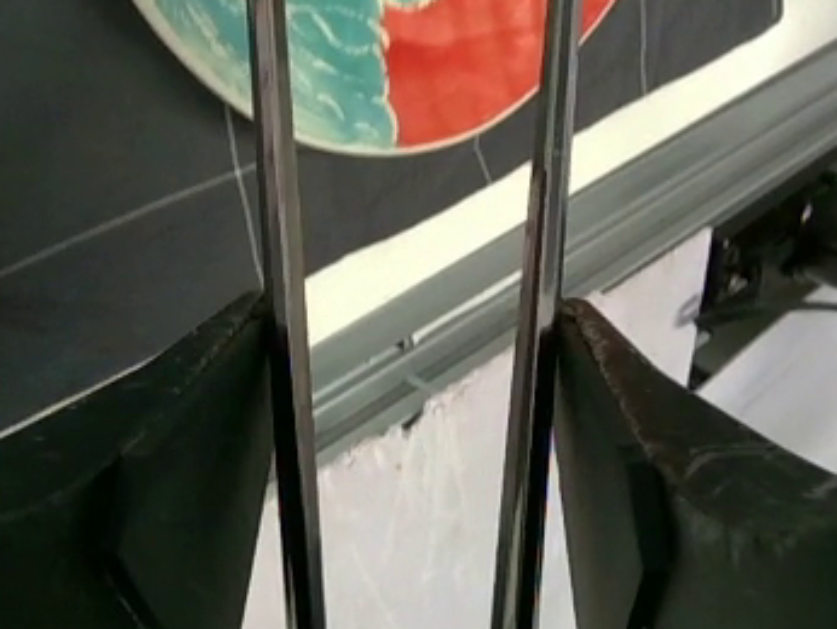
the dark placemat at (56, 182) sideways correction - left: 3.7 in
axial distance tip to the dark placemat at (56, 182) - 3.0 in
